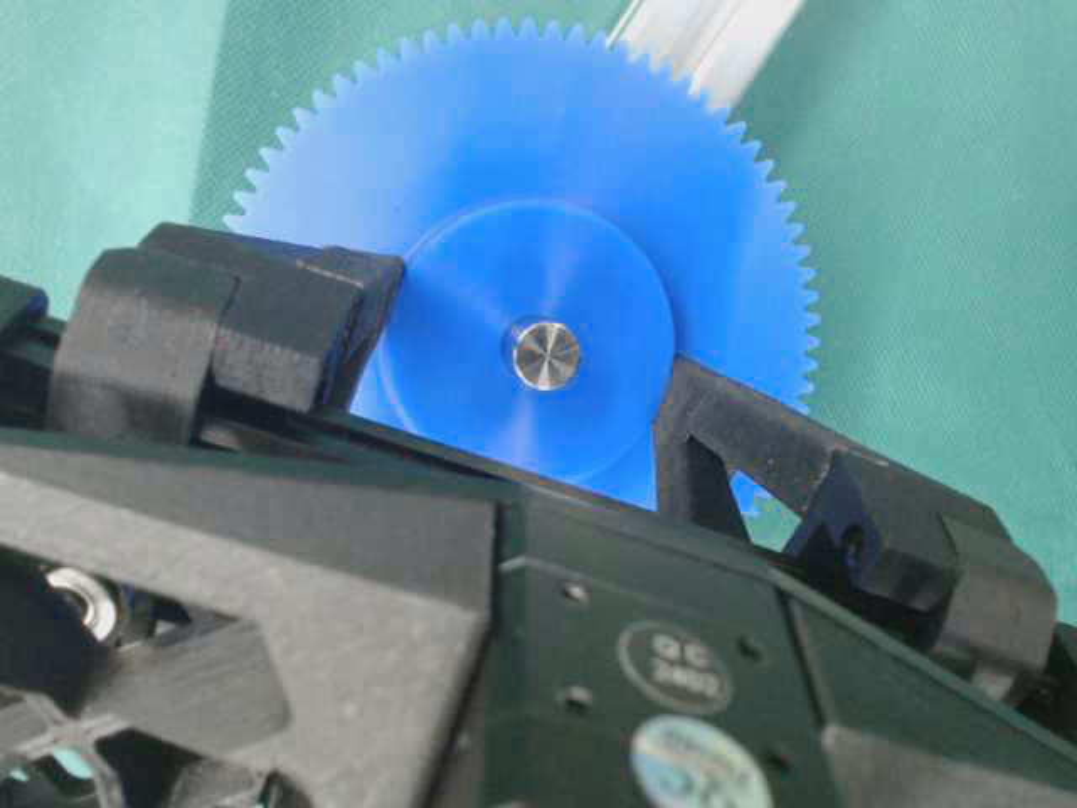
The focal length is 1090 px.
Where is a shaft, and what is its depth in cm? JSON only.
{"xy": [549, 354], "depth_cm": 17.7}
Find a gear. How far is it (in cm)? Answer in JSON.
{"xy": [507, 167], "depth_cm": 17.3}
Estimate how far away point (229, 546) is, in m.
0.091
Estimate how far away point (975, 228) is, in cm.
26.6
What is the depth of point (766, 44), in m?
0.240
